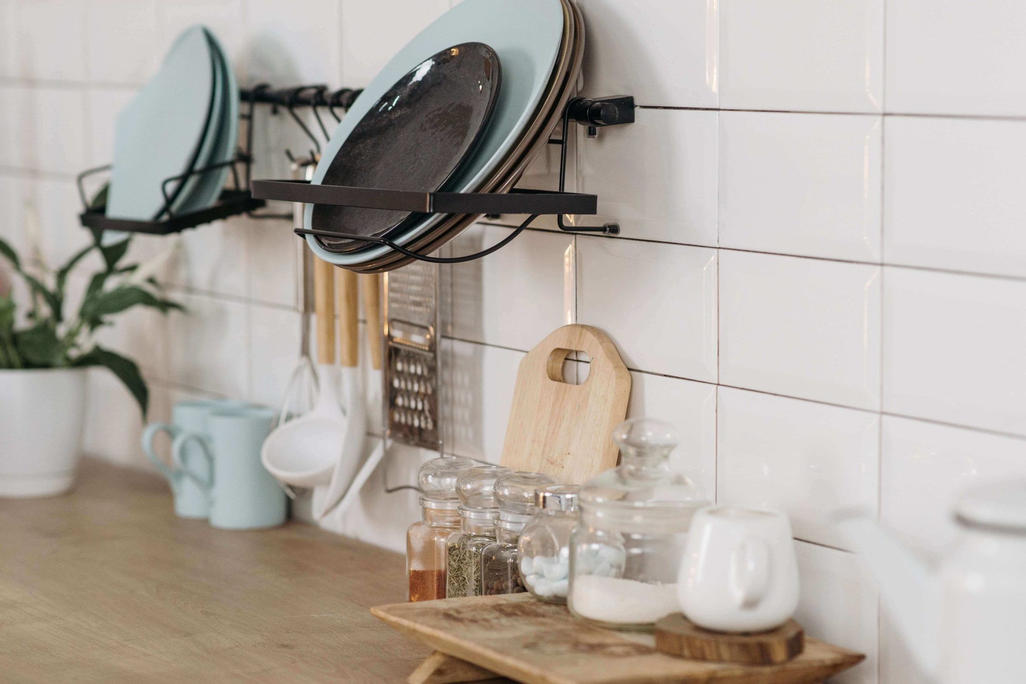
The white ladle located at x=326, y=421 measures 8 centimetres across.
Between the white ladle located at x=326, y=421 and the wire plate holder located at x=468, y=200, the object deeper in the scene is the white ladle.
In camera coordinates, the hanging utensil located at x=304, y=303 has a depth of 199 centimetres.
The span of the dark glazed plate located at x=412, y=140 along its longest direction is 22 centimetres.
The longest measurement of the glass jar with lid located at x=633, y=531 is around 16 centimetres.
